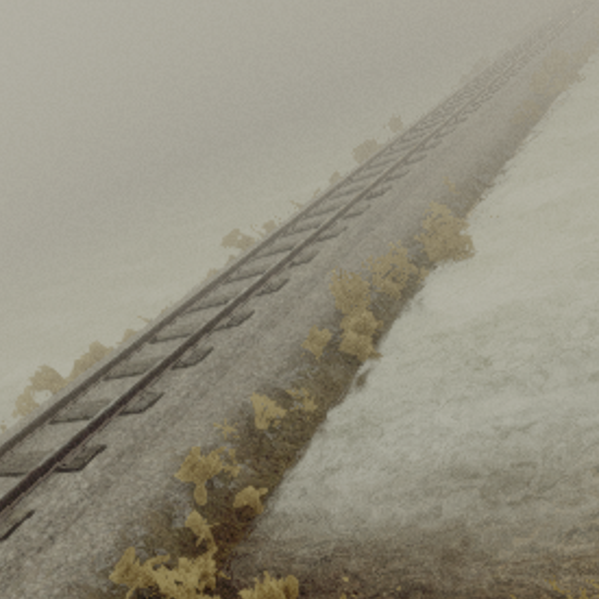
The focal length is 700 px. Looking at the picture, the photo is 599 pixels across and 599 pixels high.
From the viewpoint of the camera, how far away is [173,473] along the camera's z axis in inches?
299

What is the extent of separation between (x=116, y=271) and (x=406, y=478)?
86.8 feet

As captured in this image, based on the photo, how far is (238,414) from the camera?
8.67 meters

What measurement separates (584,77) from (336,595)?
87.5 feet

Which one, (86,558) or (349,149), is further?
(349,149)

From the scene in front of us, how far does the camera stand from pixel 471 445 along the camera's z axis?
294 inches

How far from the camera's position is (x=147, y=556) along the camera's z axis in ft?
20.9

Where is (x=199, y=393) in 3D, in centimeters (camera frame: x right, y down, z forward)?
(-139, 131, 953)

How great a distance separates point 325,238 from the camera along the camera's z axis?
15.2m

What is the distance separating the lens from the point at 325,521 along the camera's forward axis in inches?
268

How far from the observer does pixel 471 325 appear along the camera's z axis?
35.6 feet

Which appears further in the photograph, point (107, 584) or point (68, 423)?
point (68, 423)

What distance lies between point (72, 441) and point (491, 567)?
5.29m

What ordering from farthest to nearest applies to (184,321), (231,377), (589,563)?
1. (184,321)
2. (231,377)
3. (589,563)

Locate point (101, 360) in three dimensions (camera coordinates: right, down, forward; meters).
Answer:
(-3.91, 1.20, 13.34)

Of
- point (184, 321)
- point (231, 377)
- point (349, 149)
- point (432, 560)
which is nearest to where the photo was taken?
point (432, 560)

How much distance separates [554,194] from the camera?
16.8 metres

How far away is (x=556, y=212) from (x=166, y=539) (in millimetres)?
11351

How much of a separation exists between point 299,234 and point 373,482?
33.3 ft

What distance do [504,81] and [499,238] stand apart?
48.6ft

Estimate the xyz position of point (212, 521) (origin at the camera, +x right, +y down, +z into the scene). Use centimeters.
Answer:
(-89, 231, 698)

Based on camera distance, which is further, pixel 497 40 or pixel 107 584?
pixel 497 40
